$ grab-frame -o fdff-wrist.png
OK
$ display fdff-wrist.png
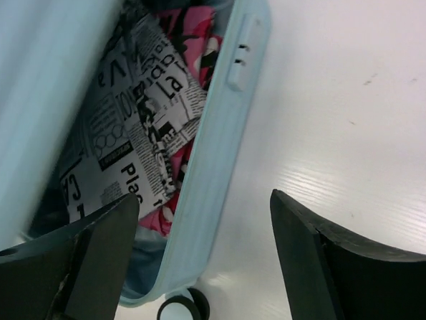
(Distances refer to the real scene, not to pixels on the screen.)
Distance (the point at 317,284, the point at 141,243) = 367 mm.
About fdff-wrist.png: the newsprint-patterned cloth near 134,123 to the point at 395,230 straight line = 322 mm.
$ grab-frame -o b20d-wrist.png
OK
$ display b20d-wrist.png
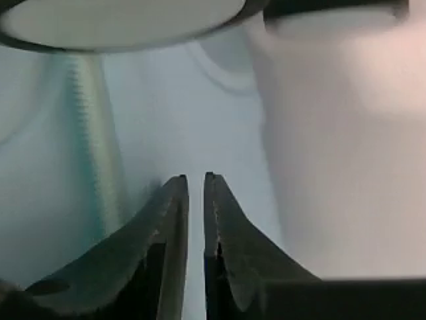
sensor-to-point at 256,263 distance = 84 mm.
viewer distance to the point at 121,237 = 97 mm.
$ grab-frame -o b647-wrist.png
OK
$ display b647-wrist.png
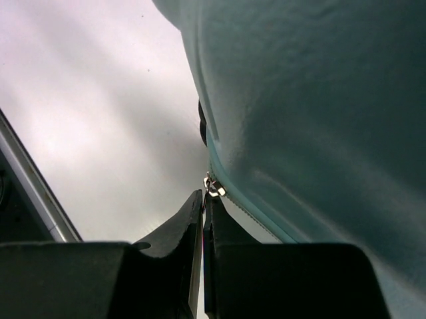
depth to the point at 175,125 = 272 mm.
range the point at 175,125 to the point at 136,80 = 74 mm.
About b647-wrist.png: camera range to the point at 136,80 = 293 mm.
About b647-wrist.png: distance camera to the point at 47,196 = 273 mm.
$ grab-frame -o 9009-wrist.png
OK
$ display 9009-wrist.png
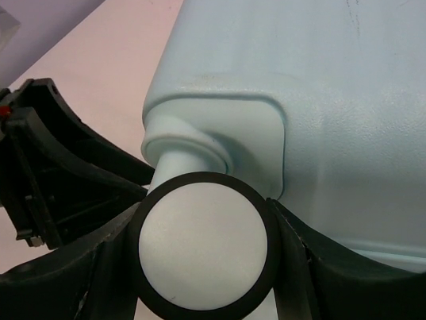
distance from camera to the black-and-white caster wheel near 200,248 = 100 mm.
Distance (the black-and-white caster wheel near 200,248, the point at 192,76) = 73 mm.
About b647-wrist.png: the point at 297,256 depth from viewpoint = 32 mm.
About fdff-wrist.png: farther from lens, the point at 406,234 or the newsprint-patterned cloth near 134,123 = The newsprint-patterned cloth near 134,123.
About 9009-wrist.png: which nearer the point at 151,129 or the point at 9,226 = The point at 151,129.
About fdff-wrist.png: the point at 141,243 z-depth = 414 mm.
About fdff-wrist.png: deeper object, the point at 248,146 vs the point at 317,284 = The point at 248,146.
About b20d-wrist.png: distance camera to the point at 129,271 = 80 mm.
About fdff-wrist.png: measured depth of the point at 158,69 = 378 mm.
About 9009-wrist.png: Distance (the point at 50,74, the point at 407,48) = 624 mm.
